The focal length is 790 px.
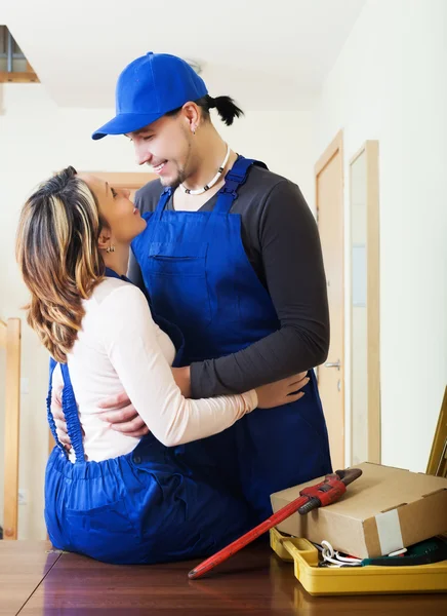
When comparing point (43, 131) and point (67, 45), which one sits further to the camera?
point (43, 131)

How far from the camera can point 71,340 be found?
4.55ft

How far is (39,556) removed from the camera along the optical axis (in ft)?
4.75

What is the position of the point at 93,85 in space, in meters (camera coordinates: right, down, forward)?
(-0.75, -1.29, 4.57)

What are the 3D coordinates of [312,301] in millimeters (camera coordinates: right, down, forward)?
(170, -13, 1515)

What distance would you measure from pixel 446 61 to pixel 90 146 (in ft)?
10.6

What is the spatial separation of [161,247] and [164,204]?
0.15 meters

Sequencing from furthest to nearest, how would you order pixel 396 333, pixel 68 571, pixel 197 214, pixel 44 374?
pixel 44 374 → pixel 396 333 → pixel 197 214 → pixel 68 571

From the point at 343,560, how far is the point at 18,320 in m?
3.24

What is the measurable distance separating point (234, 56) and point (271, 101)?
858 millimetres

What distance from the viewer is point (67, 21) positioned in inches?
142

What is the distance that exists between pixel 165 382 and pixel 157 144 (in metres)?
0.56

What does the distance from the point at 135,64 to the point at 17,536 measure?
3786 mm

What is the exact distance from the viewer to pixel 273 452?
1.62 metres

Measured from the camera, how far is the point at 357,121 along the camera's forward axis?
3477mm

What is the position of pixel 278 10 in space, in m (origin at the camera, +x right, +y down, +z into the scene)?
(0.23, -1.27, 3.38)

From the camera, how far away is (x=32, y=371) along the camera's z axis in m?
5.01

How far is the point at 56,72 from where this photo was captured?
4.36 metres

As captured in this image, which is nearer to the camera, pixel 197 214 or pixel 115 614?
pixel 115 614

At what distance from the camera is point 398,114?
2.71 m

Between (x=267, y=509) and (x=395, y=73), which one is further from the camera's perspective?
(x=395, y=73)

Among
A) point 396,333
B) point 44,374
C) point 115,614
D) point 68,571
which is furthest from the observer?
point 44,374

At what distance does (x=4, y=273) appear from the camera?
5031 millimetres
